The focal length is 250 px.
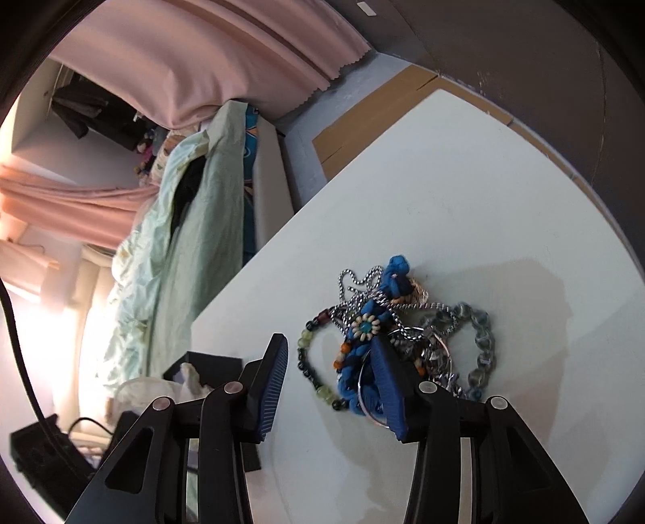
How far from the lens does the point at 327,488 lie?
12.3 cm

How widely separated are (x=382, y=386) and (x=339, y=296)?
0.281 feet

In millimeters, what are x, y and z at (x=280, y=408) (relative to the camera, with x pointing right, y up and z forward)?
(-36, -103, 174)

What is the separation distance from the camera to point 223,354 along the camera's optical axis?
0.254 metres

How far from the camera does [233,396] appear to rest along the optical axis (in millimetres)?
69

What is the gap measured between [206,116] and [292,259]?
1.405m

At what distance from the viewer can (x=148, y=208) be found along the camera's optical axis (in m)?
1.303

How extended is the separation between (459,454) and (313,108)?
63.65 inches

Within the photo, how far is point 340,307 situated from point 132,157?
8.810 ft

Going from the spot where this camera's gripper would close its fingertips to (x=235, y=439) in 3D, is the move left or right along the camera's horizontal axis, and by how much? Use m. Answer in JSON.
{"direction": "left", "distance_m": 0.026}

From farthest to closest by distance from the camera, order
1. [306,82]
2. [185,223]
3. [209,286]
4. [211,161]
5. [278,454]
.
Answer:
1. [306,82]
2. [211,161]
3. [185,223]
4. [209,286]
5. [278,454]

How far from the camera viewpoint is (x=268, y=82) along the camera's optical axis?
103.6cm

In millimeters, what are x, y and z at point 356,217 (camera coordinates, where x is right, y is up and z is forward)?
(22, 44, 174)

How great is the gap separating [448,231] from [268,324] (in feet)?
0.525

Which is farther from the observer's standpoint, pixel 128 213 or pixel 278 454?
pixel 128 213

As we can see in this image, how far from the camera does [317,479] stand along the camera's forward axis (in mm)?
131

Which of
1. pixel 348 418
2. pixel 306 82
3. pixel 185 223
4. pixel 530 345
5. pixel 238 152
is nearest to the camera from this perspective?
pixel 530 345

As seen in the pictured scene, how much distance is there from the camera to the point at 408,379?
0.078 meters

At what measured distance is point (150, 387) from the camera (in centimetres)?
13.6

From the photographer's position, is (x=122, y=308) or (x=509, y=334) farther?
(x=122, y=308)

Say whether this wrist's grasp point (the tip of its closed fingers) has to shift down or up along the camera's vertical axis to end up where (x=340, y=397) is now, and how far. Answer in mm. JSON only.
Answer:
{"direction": "down", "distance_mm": 38}

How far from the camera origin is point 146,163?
1.649 meters

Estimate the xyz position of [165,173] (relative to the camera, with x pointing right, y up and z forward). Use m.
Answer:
(-0.531, 0.348, 0.646)

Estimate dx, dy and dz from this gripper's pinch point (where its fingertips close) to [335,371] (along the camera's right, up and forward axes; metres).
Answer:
(0.005, -0.024, 0.022)

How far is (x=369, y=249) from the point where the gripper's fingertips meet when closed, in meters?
0.068

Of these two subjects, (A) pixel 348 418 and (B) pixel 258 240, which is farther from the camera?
(B) pixel 258 240

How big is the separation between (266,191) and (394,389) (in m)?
0.803
